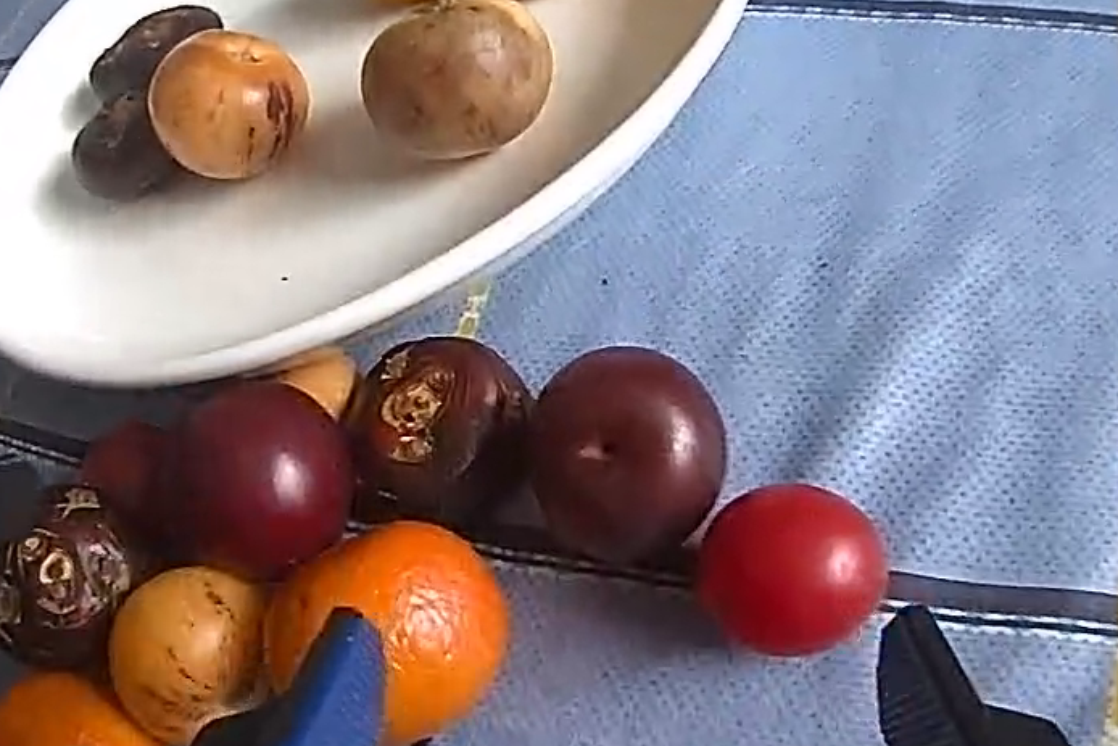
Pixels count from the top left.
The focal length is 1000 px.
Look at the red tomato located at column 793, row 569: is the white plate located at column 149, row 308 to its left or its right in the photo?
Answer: left
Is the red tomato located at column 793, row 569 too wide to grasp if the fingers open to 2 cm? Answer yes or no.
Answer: yes
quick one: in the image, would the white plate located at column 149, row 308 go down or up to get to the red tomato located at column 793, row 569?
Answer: down
